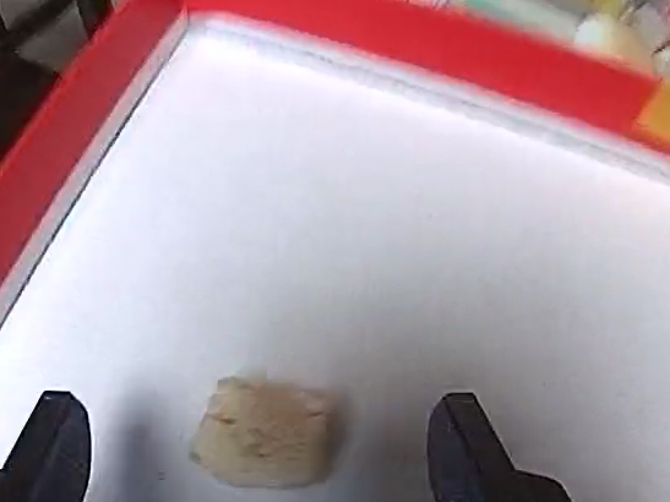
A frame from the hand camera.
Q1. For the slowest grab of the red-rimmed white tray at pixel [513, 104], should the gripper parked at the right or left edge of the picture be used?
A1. left

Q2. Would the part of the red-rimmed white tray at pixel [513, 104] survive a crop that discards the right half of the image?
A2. no

